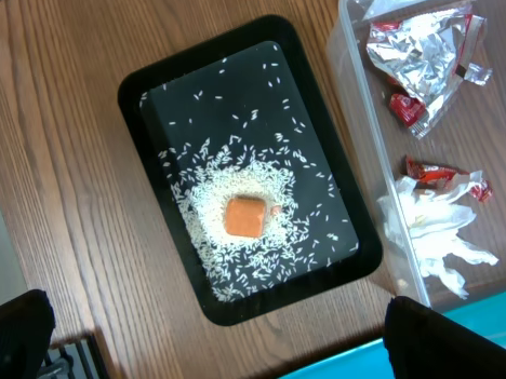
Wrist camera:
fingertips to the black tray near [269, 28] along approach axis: 13.0 inches
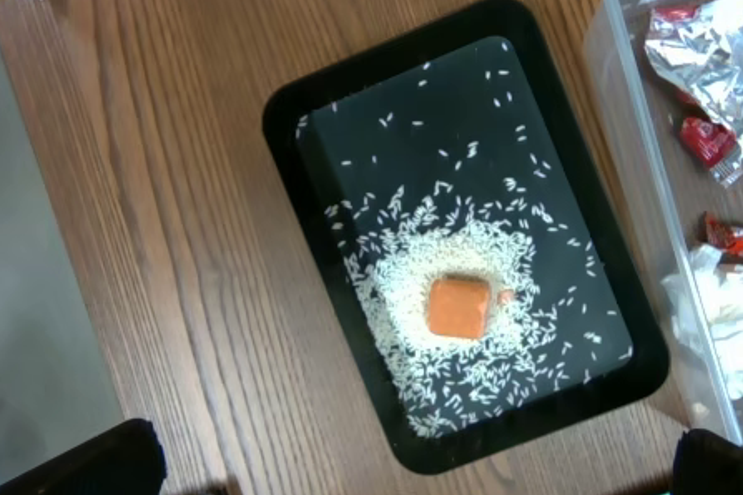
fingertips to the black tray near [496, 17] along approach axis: 13.0 inches
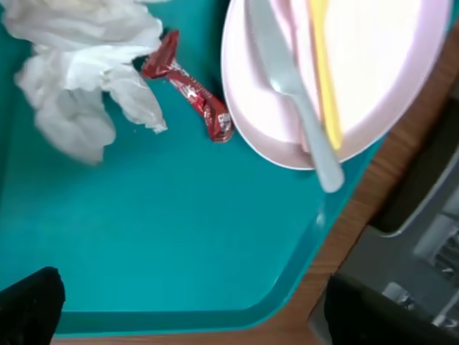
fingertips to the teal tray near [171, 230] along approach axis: 5.7 inches
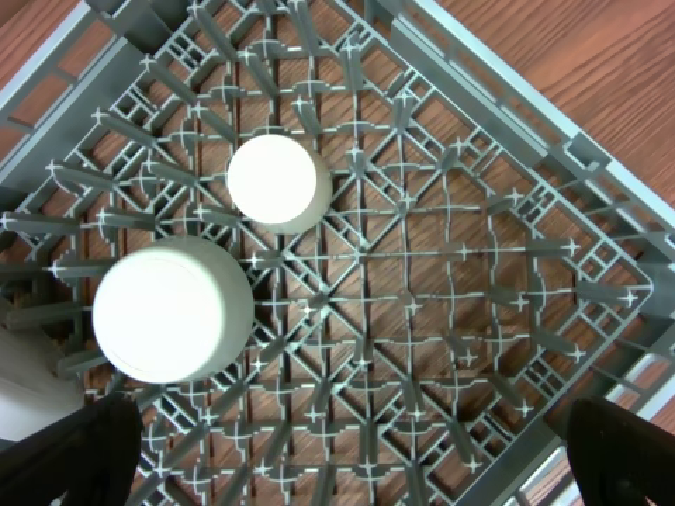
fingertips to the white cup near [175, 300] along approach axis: 8.3 inches
